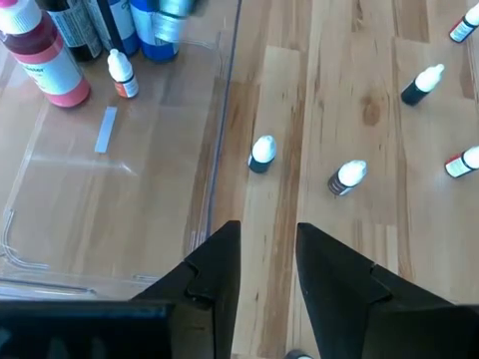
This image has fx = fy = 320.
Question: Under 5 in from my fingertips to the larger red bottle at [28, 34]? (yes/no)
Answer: no

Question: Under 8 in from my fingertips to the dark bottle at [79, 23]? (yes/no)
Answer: no

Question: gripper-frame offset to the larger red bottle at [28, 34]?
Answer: left by 6.0 in / up by 3.0 in / forward by 5.2 in

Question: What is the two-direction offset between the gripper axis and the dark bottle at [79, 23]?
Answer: left by 5.9 in / up by 3.5 in

